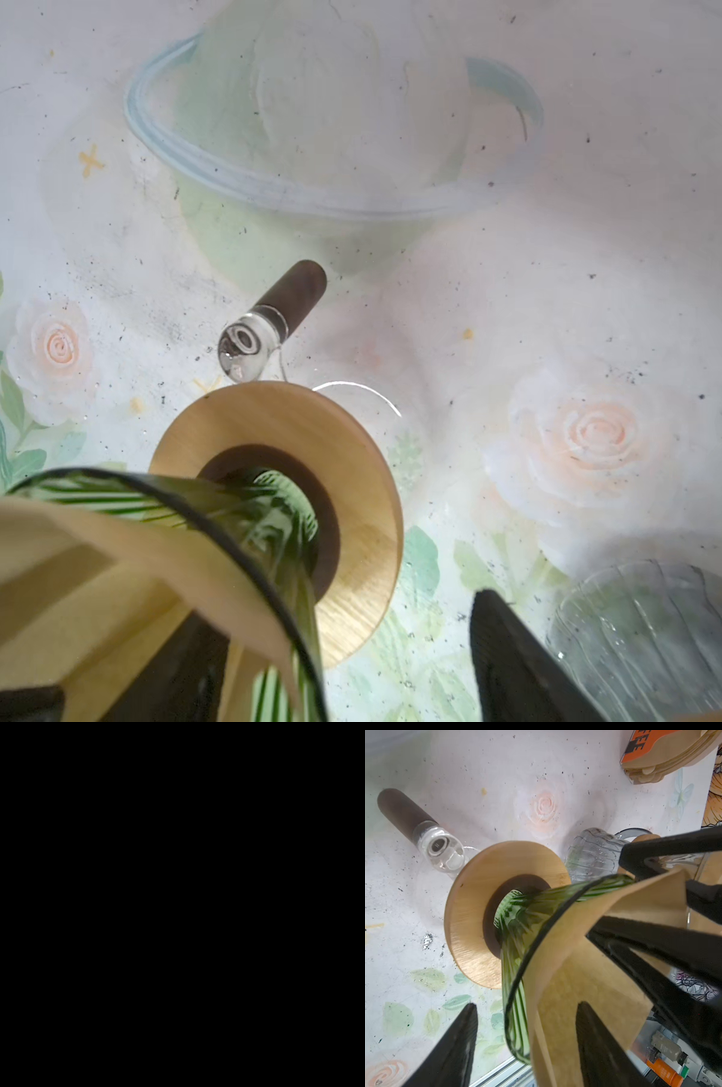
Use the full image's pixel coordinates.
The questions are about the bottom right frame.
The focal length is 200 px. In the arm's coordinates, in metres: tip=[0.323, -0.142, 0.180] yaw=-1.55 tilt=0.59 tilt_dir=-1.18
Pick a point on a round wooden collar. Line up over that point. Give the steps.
Round wooden collar: pixel (471, 901)
Where the gripper would land: (486, 965)
Offset right in the image ≈ -0.007 m
Offset up in the image ≈ 0.042 m
Image right, in the arm's axes = (cos(yaw), sin(yaw)) = (cos(-1.55), sin(-1.55)) = (0.021, -1.000)
Image up, in the arm's axes = (-sin(yaw), cos(yaw)) = (1.000, 0.021)
Move = offset right × image right + offset up × image up = -0.007 × (0.021, -1.000) + 0.042 × (1.000, 0.021) = (0.042, 0.008) m
Target = tip + move = (0.323, -0.142) + (0.042, 0.008) = (0.365, -0.134) m
Distance to move = √(0.042² + 0.008²) = 0.043 m
Lined up already (within 0.02 m)? 0.043 ≥ 0.02, so no
